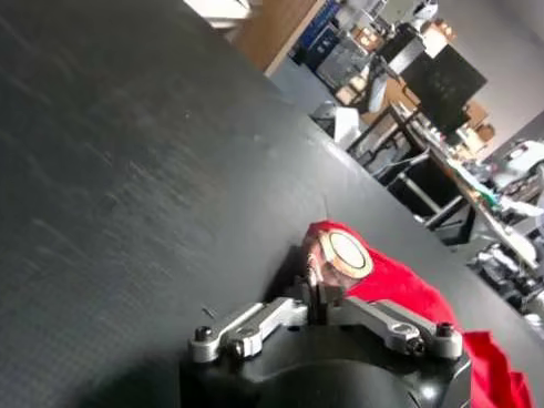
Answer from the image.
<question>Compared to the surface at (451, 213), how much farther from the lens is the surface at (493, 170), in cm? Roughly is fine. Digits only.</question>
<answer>36</answer>
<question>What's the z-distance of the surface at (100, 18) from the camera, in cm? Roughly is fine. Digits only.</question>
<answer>32</answer>
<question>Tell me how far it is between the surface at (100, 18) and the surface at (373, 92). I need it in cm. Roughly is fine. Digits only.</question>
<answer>364</answer>
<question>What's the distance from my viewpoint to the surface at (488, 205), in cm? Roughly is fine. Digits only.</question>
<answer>174</answer>
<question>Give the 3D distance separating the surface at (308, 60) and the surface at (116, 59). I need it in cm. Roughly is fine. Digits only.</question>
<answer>644</answer>
